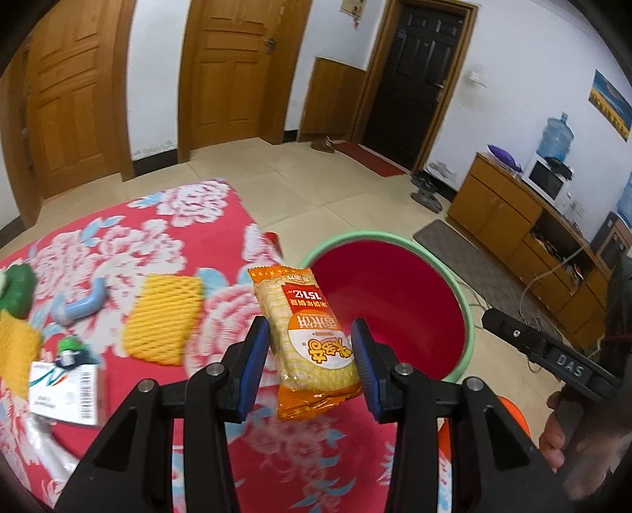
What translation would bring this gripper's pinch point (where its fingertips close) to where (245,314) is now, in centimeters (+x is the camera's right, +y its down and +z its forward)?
(-5.9, 1.1, 7.2)

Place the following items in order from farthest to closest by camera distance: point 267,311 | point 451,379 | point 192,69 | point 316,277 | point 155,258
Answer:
point 192,69
point 316,277
point 155,258
point 451,379
point 267,311

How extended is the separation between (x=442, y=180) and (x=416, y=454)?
2409mm

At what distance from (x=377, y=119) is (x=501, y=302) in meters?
2.224

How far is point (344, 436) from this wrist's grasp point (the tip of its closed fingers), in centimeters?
9.6

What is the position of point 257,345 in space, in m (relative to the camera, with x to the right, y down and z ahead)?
(-0.024, 0.035, 0.096)

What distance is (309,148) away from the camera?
2108 millimetres

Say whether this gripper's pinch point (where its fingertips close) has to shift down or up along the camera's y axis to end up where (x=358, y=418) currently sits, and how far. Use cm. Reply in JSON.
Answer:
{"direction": "down", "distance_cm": 8.4}

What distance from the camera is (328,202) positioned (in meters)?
1.447

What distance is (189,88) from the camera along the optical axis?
45.81 inches

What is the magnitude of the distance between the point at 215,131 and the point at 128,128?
0.830 m

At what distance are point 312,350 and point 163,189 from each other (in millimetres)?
1550

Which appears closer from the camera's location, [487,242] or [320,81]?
[487,242]

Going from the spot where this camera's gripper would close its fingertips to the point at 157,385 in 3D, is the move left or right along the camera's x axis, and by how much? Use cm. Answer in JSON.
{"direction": "left", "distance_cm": 5.5}

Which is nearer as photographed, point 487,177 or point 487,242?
point 487,177

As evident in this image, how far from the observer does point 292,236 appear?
3.796 feet

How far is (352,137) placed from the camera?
8.222 ft

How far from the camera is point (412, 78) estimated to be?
1809 millimetres

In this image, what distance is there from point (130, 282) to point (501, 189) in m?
1.778

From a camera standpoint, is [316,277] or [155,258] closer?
[155,258]

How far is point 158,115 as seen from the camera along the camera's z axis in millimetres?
1143

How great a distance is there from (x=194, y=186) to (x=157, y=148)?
1.484 meters

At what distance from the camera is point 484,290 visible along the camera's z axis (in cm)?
115.8

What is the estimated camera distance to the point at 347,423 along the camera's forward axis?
0.493ft

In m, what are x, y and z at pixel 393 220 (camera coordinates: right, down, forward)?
(0.504, -0.257, 1.459)

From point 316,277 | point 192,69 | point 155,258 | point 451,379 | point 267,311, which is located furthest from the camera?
point 192,69

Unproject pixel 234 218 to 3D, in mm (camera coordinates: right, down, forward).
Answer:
(-100, -54, 292)
